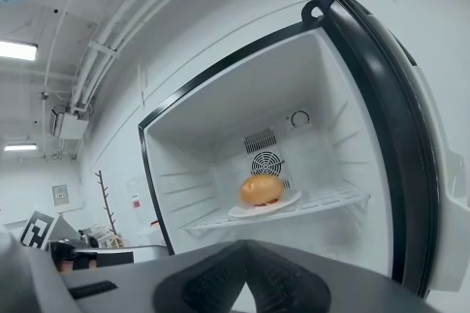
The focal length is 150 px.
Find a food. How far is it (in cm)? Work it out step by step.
Pixel: (264, 190)
Endpoints: (239, 190), (282, 190)
Apparent span = 282 − 239 = 43 px
Actual span ≈ 8.5 cm
Distance = focal length × actual span / apparent span = 150 × 8.5 / 43 = 29.7 cm
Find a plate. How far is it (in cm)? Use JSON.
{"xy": [237, 212], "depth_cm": 27.5}
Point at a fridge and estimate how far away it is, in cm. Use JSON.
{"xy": [326, 105], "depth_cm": 25.1}
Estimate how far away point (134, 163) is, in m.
1.367
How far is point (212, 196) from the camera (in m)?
0.426
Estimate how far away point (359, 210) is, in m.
0.222
